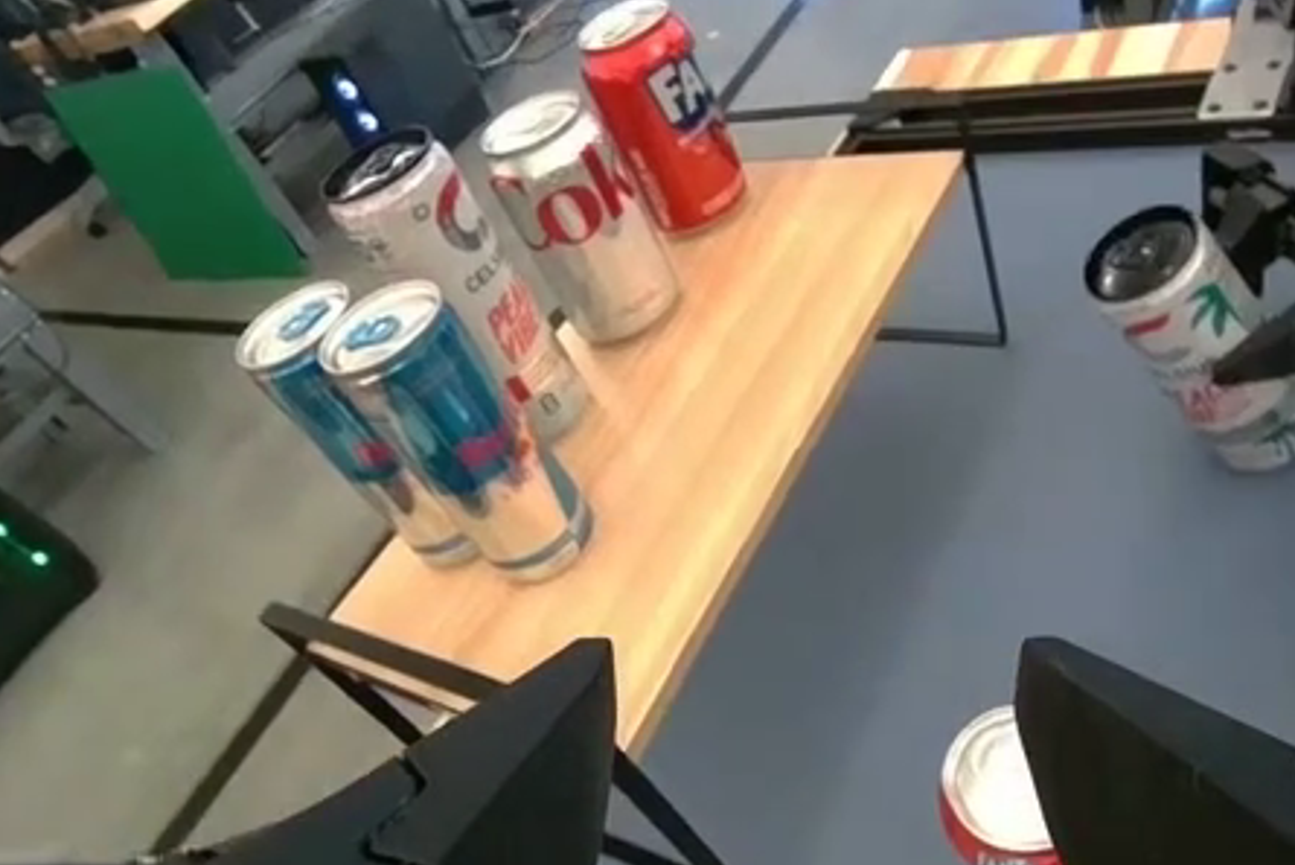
Which way, left or right, should the red can seen at (644, 80) be dragged across the image to reach the blue can seen at (400, 356)? left
Suppose the fingers open to 1.7 cm. Is the blue can seen at (400, 356) narrow enough to slip between them? no
Does the blue can seen at (400, 356) need to move down or up in the image so that it reaches the red can seen at (644, 80)? up
